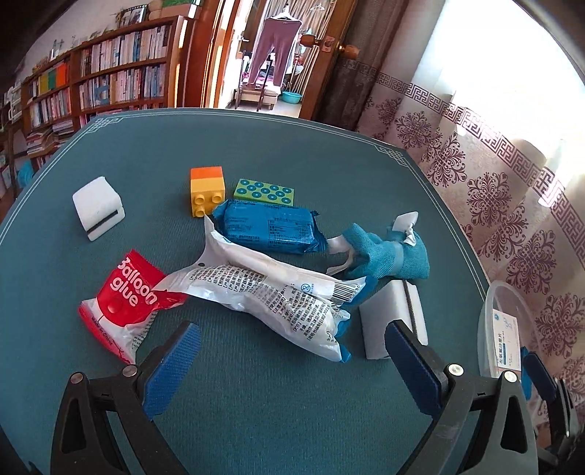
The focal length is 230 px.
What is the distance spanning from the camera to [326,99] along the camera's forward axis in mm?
814

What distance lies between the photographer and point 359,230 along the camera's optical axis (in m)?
0.178

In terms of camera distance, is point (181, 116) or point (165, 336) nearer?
point (165, 336)

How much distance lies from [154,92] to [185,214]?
4.277ft

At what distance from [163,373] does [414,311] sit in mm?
157

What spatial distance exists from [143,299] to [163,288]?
18 mm

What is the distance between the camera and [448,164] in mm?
374

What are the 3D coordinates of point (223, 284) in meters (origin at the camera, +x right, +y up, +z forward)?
(-0.042, -0.016, 0.128)

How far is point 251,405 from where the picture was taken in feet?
0.402

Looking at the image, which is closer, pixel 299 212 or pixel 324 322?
pixel 324 322

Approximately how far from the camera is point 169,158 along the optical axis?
24.5 centimetres

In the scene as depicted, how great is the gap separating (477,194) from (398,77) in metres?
0.537

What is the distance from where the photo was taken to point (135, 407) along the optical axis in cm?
4.4

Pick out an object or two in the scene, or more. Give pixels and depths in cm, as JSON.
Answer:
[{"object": "orange-and-yellow block", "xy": [207, 190], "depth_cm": 18.1}, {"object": "crumpled white printed packet", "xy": [278, 292], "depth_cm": 13.3}, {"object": "rolled blue towel", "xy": [388, 252], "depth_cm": 18.1}, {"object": "green dotted block", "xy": [264, 191], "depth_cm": 22.3}, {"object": "blue packet", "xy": [269, 228], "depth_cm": 18.5}]

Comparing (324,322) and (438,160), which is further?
(438,160)

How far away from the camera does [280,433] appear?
115 millimetres

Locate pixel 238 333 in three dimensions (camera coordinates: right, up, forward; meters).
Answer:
(-0.040, -0.054, 0.150)

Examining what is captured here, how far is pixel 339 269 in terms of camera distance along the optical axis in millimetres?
188
